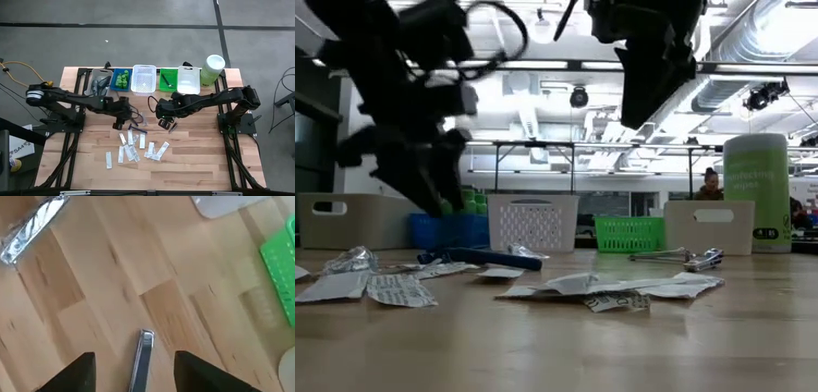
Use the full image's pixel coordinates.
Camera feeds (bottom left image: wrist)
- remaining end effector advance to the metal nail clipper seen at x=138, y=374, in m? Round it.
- Roughly 0.12 m.
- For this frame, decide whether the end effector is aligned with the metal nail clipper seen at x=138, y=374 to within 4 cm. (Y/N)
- N
